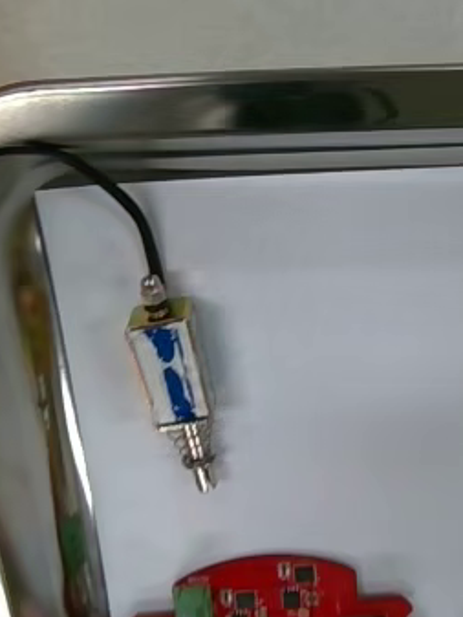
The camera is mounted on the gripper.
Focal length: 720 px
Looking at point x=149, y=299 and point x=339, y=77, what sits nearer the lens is point x=339, y=77.
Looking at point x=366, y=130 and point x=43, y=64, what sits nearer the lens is point x=366, y=130.
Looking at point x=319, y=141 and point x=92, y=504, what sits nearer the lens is point x=319, y=141.
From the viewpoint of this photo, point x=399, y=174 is 0.171 metres away.
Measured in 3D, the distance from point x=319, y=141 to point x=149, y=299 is 0.057 metres.
